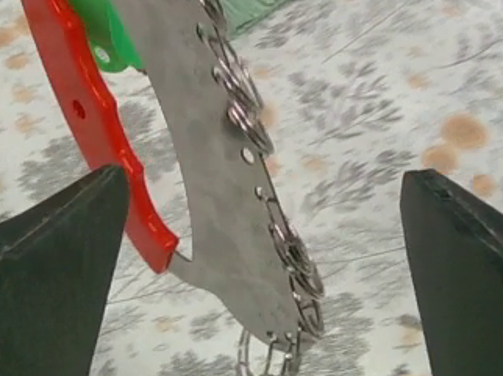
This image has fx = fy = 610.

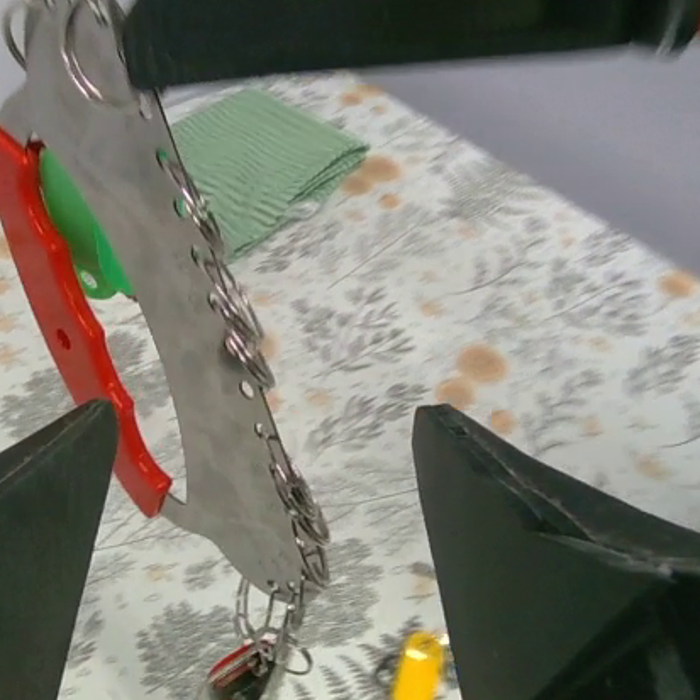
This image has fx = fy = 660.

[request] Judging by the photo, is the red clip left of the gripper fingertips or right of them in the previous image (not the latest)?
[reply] left
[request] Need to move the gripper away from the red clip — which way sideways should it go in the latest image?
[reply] right
